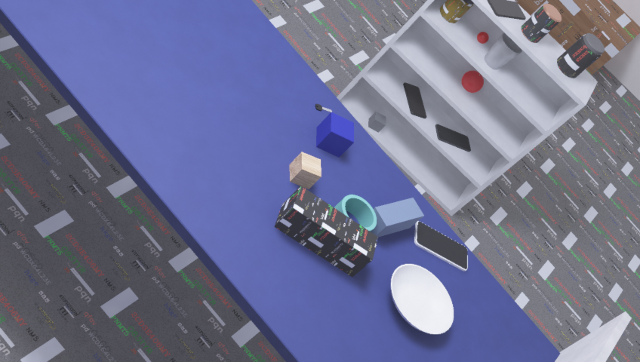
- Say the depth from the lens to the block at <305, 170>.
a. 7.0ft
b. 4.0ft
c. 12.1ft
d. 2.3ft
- a
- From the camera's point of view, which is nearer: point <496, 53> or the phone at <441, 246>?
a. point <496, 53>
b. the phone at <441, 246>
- b
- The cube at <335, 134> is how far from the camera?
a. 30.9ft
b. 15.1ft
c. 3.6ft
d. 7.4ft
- d
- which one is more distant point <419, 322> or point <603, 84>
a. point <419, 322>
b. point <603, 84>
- b
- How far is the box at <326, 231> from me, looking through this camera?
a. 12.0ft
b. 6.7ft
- b
